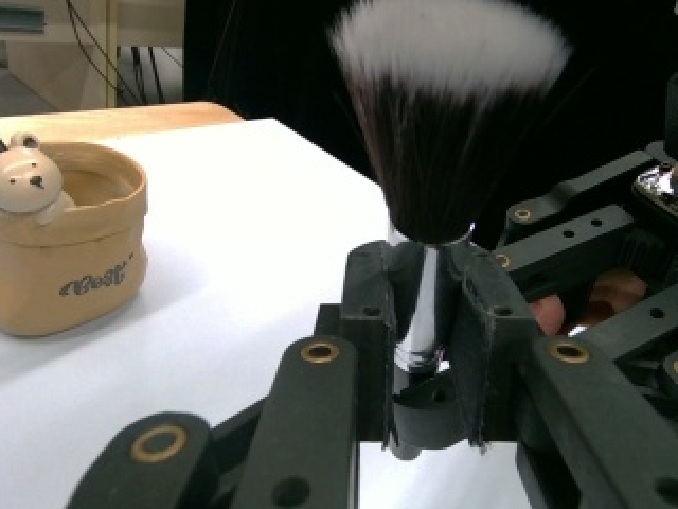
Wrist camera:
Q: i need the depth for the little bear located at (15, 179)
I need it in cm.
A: 19.3 cm or so.
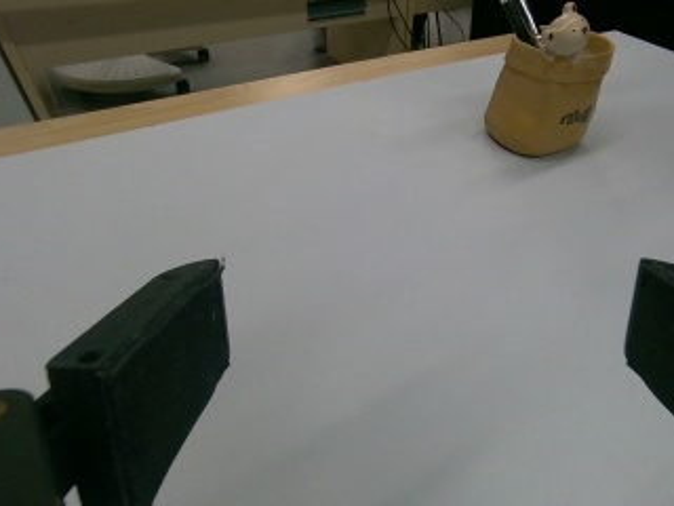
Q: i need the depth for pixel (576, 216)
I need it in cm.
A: 29.0 cm or so.
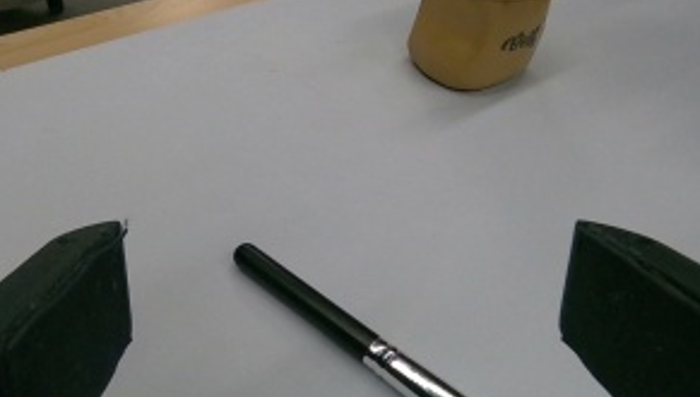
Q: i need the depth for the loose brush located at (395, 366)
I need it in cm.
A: 19.2 cm or so.
